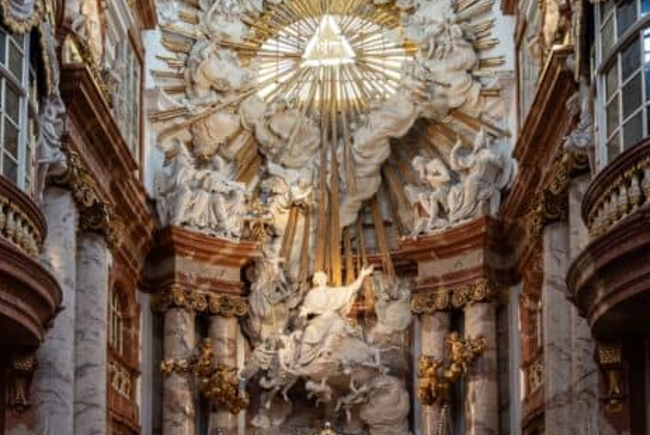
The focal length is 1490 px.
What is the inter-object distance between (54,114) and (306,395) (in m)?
10.8

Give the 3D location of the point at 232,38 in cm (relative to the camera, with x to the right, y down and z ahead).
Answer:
(-183, -354, 2936)

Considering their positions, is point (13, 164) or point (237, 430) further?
point (237, 430)

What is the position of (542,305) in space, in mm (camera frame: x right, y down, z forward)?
(3289, 1326, 22485)

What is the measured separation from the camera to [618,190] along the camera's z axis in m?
16.5

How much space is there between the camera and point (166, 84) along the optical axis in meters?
29.0

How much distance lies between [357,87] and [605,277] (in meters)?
14.0

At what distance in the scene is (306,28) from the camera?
3031 cm

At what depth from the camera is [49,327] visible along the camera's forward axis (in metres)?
19.3

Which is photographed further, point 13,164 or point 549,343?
point 549,343

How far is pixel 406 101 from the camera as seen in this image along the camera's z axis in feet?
94.8

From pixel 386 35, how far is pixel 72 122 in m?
10.1

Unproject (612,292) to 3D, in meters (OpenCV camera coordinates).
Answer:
(3.19, 0.83, 16.50)

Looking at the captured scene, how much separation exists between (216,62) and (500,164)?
5.91 meters

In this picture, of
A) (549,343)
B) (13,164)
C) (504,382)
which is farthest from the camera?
(504,382)

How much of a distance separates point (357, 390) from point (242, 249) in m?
3.50

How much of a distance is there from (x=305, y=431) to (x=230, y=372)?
232 cm

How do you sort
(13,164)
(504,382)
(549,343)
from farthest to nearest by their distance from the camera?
(504,382) → (549,343) → (13,164)

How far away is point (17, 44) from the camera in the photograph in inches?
724

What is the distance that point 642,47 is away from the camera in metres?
16.6

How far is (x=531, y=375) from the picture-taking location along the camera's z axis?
81.8 feet

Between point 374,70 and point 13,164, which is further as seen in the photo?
point 374,70

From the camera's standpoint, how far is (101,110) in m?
22.1
